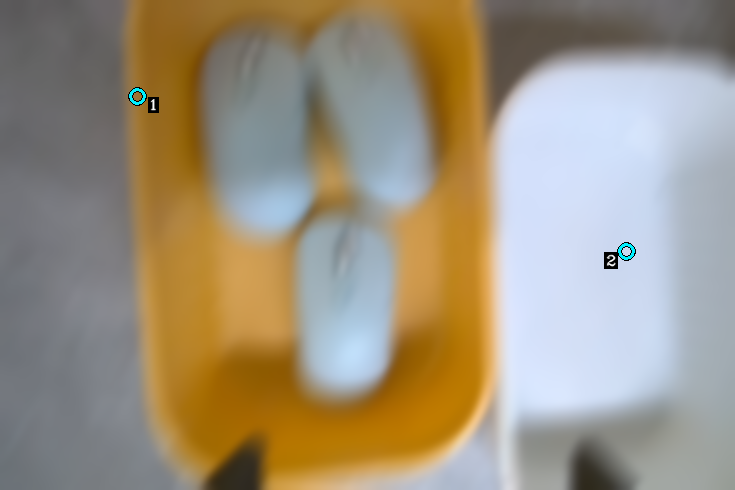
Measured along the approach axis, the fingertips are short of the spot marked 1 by 12 centimetres.
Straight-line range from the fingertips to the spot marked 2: 24 centimetres.
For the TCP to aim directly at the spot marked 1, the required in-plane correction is 12 centimetres left and 7 centimetres up.
